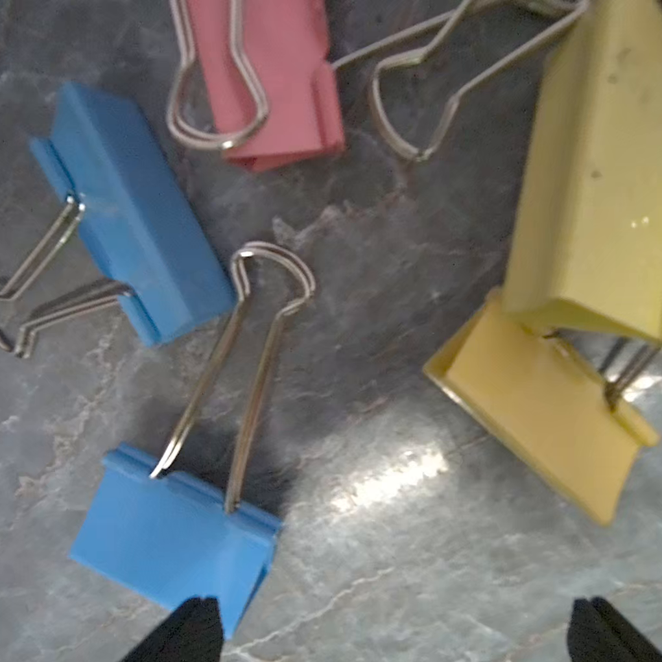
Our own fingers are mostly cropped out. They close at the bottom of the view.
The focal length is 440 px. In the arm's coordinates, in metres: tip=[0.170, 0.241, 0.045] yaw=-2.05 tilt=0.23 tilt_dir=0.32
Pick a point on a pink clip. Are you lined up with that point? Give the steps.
Pink clip: pixel (276, 80)
Spot straight below the gripper: (412, 524)
Offset right in the image ≈ -0.027 m
Offset up in the image ≈ 0.103 m
Image right, in the arm's axes = (cos(yaw), sin(yaw)) = (cos(-2.05), sin(-2.05)) = (-0.461, -0.887)
Image up, in the arm's axes = (-sin(yaw), cos(yaw)) = (0.887, -0.461)
Move = offset right × image right + offset up × image up = -0.027 × (-0.461, -0.887) + 0.103 × (0.887, -0.461) = (0.104, -0.024) m
New position = tip + move = (0.170, 0.241) + (0.104, -0.024) = (0.274, 0.217) m
Length of the move = √(0.104² + (-0.024)²) = 0.107 m
Lined up (within 0.02 m)? 0.107 ≥ 0.02, so no
